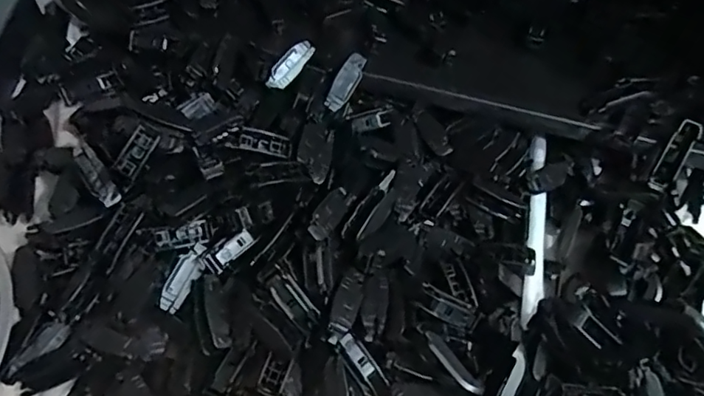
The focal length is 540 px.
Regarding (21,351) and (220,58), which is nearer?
(21,351)

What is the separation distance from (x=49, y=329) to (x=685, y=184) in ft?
1.631

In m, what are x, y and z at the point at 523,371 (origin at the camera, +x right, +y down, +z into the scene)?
(0.102, 0.103, 0.323)

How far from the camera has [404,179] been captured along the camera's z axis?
411 millimetres

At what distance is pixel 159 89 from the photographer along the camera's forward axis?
1.439ft

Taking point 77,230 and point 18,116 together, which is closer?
point 77,230

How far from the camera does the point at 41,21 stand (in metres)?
0.487

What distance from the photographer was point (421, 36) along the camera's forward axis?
1.529ft

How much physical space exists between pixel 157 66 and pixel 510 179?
300 millimetres

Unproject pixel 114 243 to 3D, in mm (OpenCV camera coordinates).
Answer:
(-162, 31, 371)

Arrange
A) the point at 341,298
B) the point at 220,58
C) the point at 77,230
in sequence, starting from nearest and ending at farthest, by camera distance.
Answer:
the point at 341,298 → the point at 77,230 → the point at 220,58

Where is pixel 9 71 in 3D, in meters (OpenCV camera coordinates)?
(-0.291, -0.107, 0.461)

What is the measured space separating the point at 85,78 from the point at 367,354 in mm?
331

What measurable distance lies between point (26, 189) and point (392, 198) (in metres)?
0.284

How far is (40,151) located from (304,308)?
26.2cm

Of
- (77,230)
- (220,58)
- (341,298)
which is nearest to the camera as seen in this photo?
(341,298)

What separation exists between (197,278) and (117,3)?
249 millimetres

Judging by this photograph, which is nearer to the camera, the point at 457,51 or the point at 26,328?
the point at 26,328

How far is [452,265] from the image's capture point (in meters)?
0.392

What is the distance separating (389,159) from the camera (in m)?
0.411

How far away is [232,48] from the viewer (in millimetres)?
436

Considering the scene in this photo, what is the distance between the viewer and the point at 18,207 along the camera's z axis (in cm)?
41.7

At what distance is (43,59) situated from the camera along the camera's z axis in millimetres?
476
